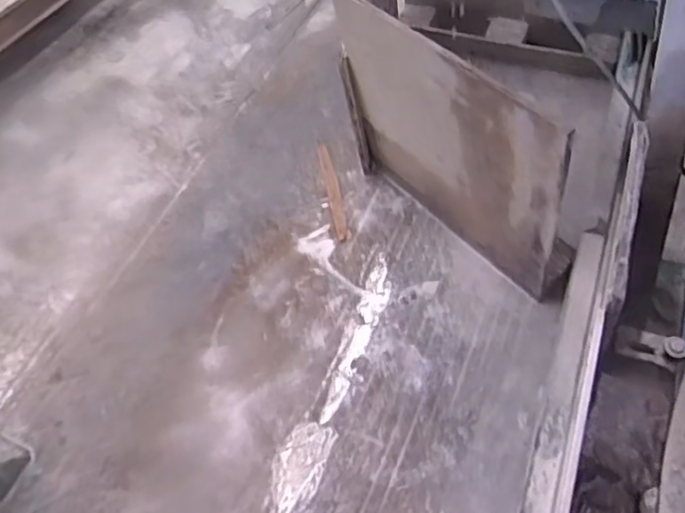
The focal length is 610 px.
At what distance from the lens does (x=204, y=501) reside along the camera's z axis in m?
1.255

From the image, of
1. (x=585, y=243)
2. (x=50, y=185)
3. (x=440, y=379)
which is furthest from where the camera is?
(x=50, y=185)

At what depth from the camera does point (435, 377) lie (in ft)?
4.308

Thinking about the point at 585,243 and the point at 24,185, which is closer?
the point at 585,243

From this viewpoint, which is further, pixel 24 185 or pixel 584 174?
pixel 24 185

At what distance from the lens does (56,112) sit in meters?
1.854

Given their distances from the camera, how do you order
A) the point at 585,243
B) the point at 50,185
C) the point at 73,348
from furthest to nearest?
1. the point at 50,185
2. the point at 73,348
3. the point at 585,243

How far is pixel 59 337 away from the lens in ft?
4.886

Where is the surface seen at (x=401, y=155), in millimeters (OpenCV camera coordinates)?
(140, -237, 1399)

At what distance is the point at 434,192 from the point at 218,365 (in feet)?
1.975

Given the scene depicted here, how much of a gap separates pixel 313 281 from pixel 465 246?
1.208 ft

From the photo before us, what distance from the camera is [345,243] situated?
4.941 feet

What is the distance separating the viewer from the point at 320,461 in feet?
4.176

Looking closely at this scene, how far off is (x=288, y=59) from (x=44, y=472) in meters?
1.207

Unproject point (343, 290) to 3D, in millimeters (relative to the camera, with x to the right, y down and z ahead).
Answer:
(8, 73, 1444)

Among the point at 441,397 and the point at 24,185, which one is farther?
the point at 24,185

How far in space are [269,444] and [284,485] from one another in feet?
0.275

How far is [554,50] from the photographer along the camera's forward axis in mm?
1561

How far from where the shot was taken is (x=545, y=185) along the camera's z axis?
97.9 centimetres

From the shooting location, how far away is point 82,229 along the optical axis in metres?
1.629

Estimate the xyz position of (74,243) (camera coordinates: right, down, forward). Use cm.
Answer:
(-66.4, -4.3, 161.7)

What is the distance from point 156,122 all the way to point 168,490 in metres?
0.962
